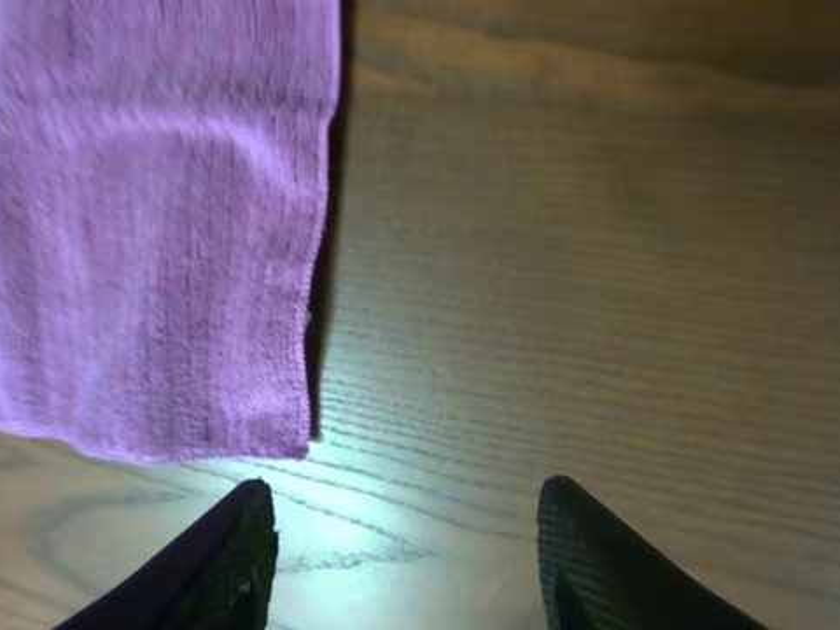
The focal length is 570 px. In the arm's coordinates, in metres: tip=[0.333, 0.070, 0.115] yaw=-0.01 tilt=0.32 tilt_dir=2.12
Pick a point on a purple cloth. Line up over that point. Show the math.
Purple cloth: pixel (86, 137)
Where the gripper would land: (457, 350)
Error right in the picture: about -0.154 m
Error up in the picture: about 0.082 m
Picture right, in the arm's axes = (cos(yaw), sin(yaw)) = (cos(-0.01), sin(-0.01)) = (1.000, -0.010)
Picture up, in the arm's axes = (-sin(yaw), cos(yaw)) = (0.010, 1.000)
Move = error right * picture right + error up * picture up = -0.154 * (1.000, -0.010) + 0.082 * (0.010, 1.000) = (-0.153, 0.084) m
New position = tip + move = (0.333, 0.070) + (-0.153, 0.084) = (0.180, 0.154) m
Distance to move = sqrt((-0.153)^2 + 0.084^2) = 0.175 m
Already lined up (within 0.02 m)? 0.175 >= 0.02, so no
